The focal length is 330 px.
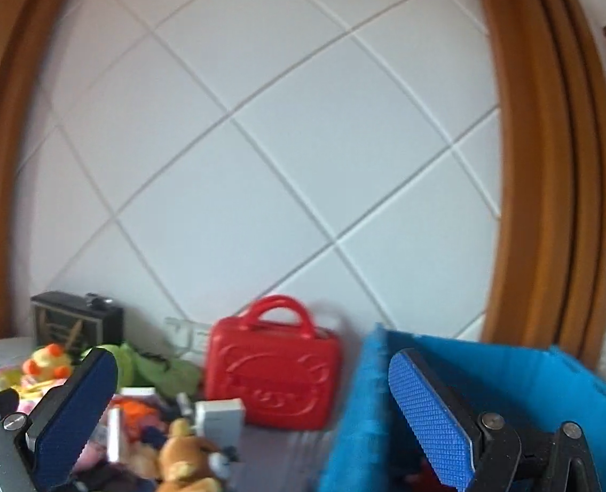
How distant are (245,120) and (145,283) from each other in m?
0.504

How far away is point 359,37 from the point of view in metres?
0.777

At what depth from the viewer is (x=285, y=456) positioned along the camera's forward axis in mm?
561

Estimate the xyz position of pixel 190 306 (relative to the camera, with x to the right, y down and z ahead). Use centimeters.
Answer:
(-28.7, 15.7, 80.7)

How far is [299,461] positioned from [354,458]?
440 mm

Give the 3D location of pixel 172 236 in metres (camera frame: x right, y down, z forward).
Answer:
(-0.334, -0.026, 0.800)

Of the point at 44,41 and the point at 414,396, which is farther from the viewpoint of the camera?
the point at 44,41

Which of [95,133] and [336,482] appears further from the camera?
[95,133]

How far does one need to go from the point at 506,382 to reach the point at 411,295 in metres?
0.346

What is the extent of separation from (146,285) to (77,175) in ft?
1.314

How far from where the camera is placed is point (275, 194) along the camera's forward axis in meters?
0.797

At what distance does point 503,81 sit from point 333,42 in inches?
18.79

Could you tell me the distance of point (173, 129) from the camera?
78.9cm

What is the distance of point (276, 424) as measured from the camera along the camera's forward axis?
64.2 cm

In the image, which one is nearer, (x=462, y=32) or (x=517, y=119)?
(x=517, y=119)

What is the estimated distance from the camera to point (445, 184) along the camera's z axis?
79.5cm

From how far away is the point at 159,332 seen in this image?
31.83 inches

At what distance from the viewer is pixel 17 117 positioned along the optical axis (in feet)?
2.309

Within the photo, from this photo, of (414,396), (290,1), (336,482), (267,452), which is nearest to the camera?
(414,396)

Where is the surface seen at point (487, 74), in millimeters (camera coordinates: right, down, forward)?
(573, -506, 778)

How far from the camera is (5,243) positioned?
73.6 cm

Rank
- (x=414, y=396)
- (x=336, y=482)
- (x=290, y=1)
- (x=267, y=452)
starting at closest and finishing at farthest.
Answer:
(x=414, y=396), (x=336, y=482), (x=267, y=452), (x=290, y=1)

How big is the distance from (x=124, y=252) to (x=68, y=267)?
8.59 inches
